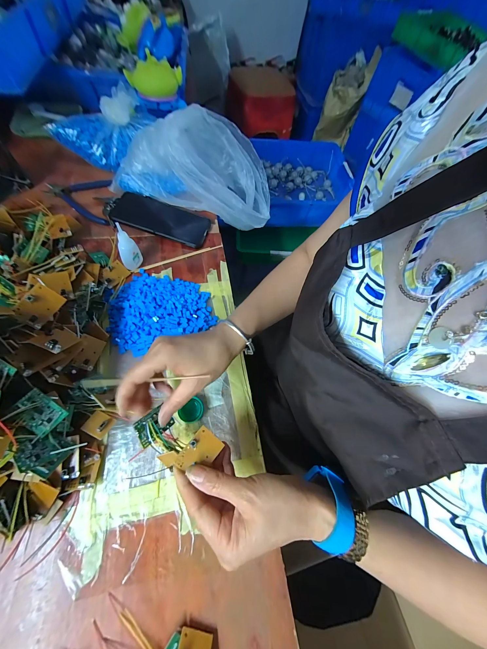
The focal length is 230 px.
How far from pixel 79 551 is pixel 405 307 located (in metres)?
0.403

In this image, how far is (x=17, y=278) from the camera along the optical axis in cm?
34.0

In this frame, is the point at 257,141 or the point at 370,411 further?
the point at 257,141

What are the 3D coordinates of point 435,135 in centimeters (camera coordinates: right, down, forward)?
(14.8, -14.6, 17.8)

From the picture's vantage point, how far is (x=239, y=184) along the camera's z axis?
51.4cm

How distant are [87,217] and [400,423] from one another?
1.899 feet

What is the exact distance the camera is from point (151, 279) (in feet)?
1.301

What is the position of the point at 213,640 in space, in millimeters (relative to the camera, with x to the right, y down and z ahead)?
(-29, 310, 226)

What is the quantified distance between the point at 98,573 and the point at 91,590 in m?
0.014

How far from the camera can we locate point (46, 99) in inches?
24.74

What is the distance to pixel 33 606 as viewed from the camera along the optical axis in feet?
0.749

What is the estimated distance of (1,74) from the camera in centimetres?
46.9

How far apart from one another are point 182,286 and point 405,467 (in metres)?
0.356

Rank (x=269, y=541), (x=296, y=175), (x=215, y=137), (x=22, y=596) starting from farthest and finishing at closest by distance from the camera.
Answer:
(x=296, y=175) > (x=215, y=137) > (x=22, y=596) > (x=269, y=541)

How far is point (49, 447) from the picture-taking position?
0.773ft

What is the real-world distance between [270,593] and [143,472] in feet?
0.613

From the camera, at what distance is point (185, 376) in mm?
241

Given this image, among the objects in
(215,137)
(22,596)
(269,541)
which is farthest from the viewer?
(215,137)

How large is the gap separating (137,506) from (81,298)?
0.274 metres

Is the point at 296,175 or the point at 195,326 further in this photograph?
the point at 296,175

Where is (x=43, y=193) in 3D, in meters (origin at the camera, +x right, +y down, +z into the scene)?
(-0.411, -0.270, 0.474)

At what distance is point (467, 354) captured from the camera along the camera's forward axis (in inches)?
6.07

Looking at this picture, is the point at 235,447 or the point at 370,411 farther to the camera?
the point at 235,447
